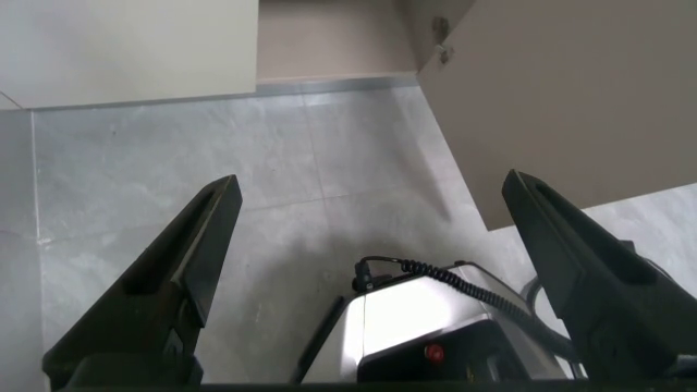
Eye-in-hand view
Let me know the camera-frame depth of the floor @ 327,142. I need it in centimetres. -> About 85.4 centimetres.
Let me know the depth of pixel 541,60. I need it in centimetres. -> About 54.4 centimetres.
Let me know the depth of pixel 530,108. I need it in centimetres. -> About 57.6 centimetres.
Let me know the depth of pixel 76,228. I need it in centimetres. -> About 66.9 centimetres.
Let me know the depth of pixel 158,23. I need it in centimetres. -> About 49.0 centimetres.
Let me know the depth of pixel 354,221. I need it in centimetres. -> About 81.8 centimetres.
